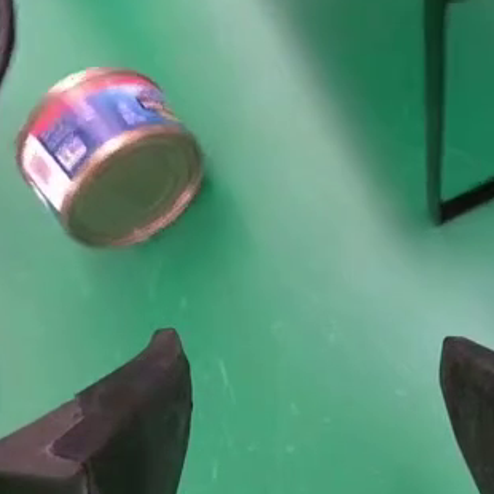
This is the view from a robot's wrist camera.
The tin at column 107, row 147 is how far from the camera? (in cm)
Approximately 23.1 cm.
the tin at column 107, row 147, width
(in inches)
Approximately 2.9 in.
